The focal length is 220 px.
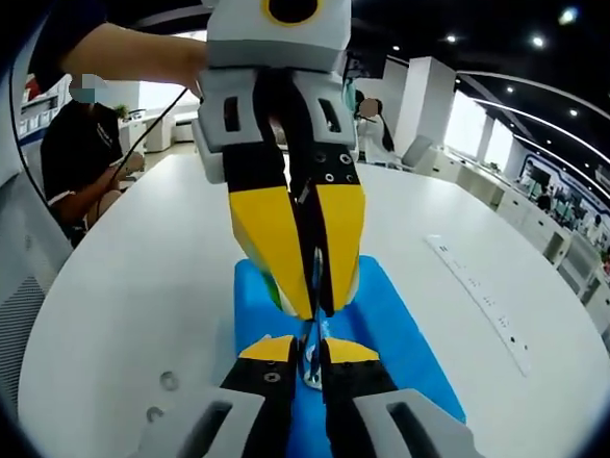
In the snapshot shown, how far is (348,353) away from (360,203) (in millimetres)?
65

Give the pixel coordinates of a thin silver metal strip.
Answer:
(309,369)

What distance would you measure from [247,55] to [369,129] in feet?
6.690

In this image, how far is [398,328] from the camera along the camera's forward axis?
14.5 centimetres

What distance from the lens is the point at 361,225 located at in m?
0.082

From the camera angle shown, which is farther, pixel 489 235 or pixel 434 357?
pixel 489 235

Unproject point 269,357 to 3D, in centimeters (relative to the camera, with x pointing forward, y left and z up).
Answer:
(8.0, 1.5, -5.4)

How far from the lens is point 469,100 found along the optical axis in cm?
333.8

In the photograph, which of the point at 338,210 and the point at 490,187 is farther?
the point at 490,187

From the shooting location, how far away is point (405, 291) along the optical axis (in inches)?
9.14

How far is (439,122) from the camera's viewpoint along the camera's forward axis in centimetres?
329.7

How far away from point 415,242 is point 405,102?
4438 mm

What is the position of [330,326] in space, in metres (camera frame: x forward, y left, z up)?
(0.181, -0.022, -0.086)

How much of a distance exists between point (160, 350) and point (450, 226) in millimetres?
538

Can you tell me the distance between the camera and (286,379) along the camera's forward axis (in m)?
0.066

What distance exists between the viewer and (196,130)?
0.082 metres

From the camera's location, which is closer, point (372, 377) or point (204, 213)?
point (372, 377)

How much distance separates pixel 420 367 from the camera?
0.376 ft
